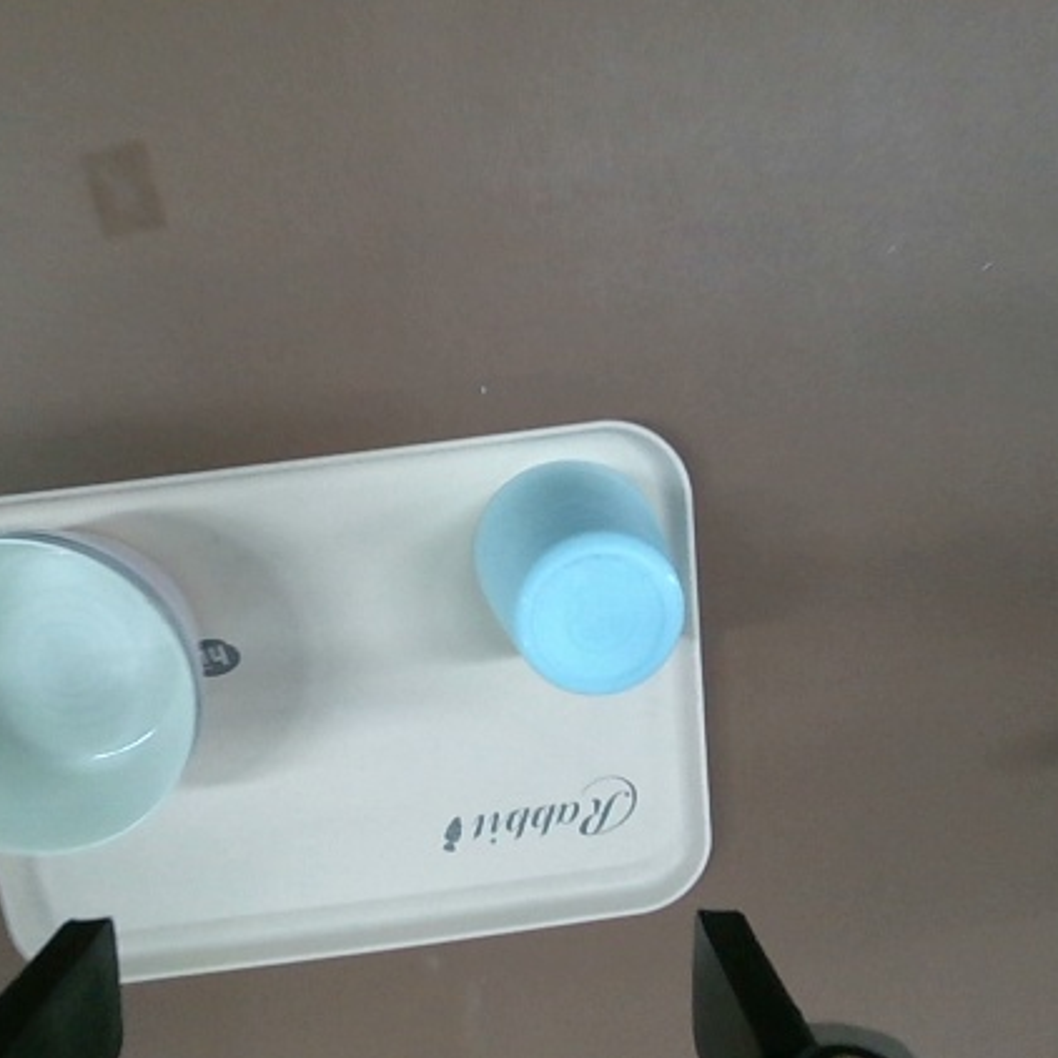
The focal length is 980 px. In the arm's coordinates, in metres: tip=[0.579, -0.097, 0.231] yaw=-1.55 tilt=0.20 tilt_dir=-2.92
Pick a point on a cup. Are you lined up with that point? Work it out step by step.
Cup: pixel (577, 577)
Where the gripper would land: (420, 554)
Gap right in the image ≈ 0.051 m
Gap up in the image ≈ 0.014 m (measured parallel to the ground, though from here the point appears below the landing spot)
Image right, in the arm's axes = (cos(yaw), sin(yaw)) = (cos(-1.55), sin(-1.55)) = (0.021, -1.000)
Image up, in the arm's axes = (-sin(yaw), cos(yaw)) = (1.000, 0.021)
Move = gap right × image right + gap up × image up = 0.051 × (0.021, -1.000) + 0.014 × (1.000, 0.021) = (0.015, -0.051) m
New position = tip + move = (0.579, -0.097) + (0.015, -0.051) = (0.594, -0.148) m
Length of the move = √(0.015² + (-0.051)²) = 0.053 m
Lined up (within 0.02 m)? 0.053 ≥ 0.02, so no
